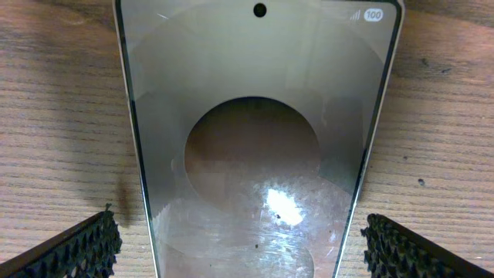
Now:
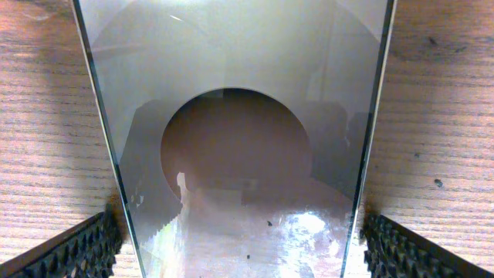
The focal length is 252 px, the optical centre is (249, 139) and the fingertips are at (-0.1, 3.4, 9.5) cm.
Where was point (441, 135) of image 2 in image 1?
[426, 141]
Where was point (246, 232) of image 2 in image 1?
[256, 224]
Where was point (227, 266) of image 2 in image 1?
[236, 254]
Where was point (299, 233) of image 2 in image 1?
[303, 225]
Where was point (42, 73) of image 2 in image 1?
[71, 74]
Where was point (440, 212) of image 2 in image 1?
[421, 207]
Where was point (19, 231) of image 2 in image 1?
[32, 223]
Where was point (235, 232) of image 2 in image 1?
[246, 223]
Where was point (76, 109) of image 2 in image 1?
[101, 108]
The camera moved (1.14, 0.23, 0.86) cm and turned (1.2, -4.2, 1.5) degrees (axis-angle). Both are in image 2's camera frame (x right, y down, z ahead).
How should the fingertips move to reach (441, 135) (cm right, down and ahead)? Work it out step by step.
Match in image 1: (426, 141)
Lens distortion: small
Corrected for the turn = (426, 141) rotated by (-1.2, 4.2, -1.5) degrees = (455, 141)
Shift in x = 455 − 441 = 14 px
Pixels from centre = 455 − 249 = 206 px
Depth = (focal length × move right − pixels from centre × move ahead) / shift = (252 × 1.14 − 206 × 0.86) / 14 = (287.28 − 177.16) / 14 = 110.12 / 14 = 7.9 cm
Right of the camera = (x − centre x) × depth / focal length = (441 − 249) × 7.9 / 252 = 6.0 cm
Down from the camera = (y − centre y) × depth / focal length = (135 − 139) × 7.9 / 252 = -0.1 cm
From the fingertips = (right, down, depth) − fingertips = (6.0, -0.1, 7.9) − (-0.1, 3.4, 9.5) = (6.1, -3.5, -1.6) cm
Between the fingers? no
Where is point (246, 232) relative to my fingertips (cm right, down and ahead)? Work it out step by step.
Match in image 1: (256, 224)
Lens distortion: small
Corrected for the turn = (256, 224) rotated by (-1.2, 4.2, -1.5) degrees = (277, 230)
Shift in x = 277 − 246 = 31 px
Pixels from centre = 277 − 249 = 28 px
Depth = (focal length × move right − pixels from centre × move ahead) / shift = (252 × 1.14 − 28 × 0.86) / 31 = (287.28 − 24.08) / 31 = 263.2 / 31 = 8.5 cm
Right of the camera = (x − centre x) × depth / focal length = (246 − 249) × 8.5 / 252 = -0.1 cm
Down from the camera = (y − centre y) × depth / focal length = (232 − 139) × 8.5 / 252 = 3.1 cm
From the fingertips = (right, down, depth) − fingertips = (-0.1, 3.1, 8.5) − (-0.1, 3.4, 9.5) = (0.0, -0.3, -1.0) cm
Between the fingers? yes
